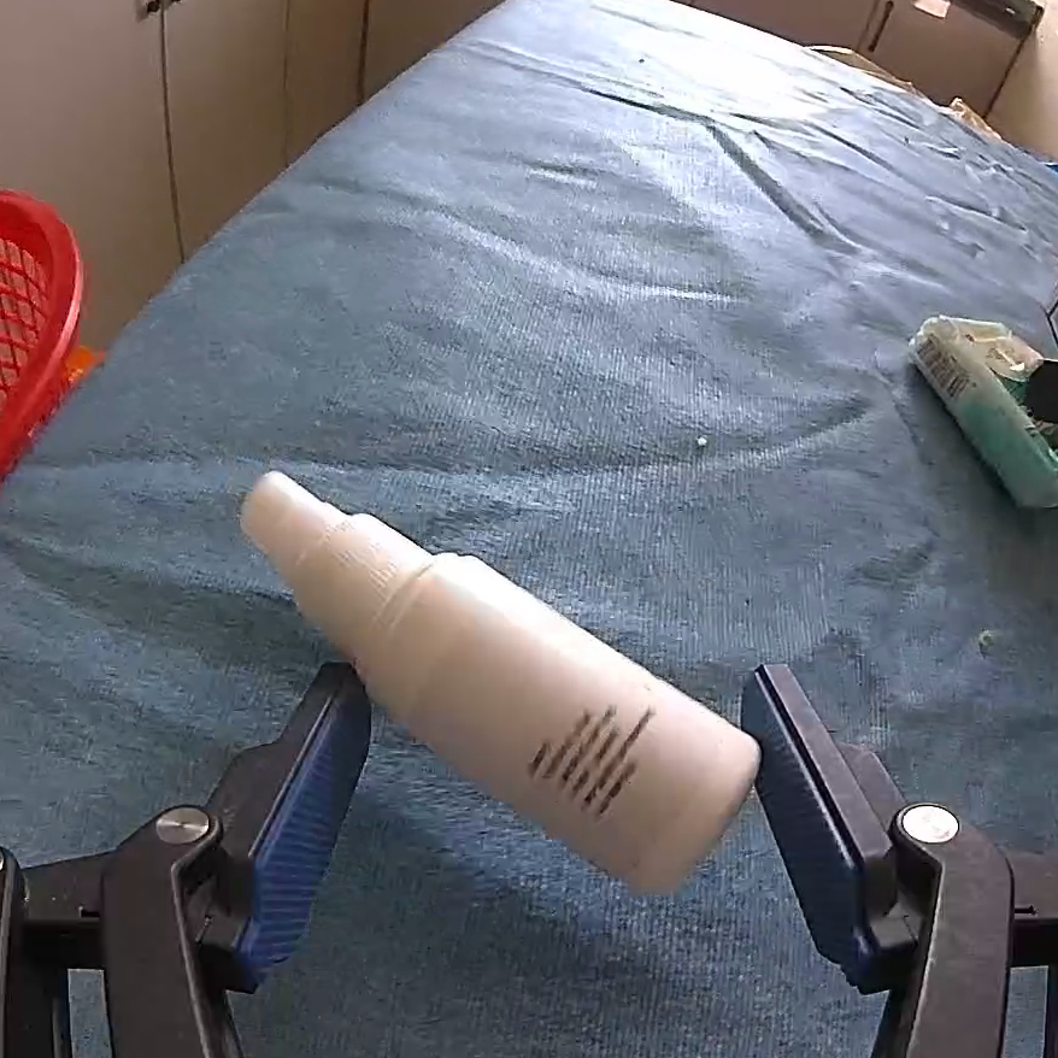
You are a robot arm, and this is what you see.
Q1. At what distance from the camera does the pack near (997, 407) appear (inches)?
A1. 8.3 inches

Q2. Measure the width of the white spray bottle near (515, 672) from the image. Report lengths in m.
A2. 0.028 metres

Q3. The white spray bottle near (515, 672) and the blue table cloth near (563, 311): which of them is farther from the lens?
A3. The blue table cloth

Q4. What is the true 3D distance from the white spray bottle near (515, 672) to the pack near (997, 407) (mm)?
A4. 193 millimetres

